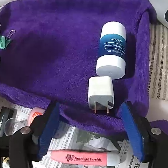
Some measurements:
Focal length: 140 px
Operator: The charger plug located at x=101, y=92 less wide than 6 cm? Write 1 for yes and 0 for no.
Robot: 1
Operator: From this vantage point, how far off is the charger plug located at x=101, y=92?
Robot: That's 13.9 cm.
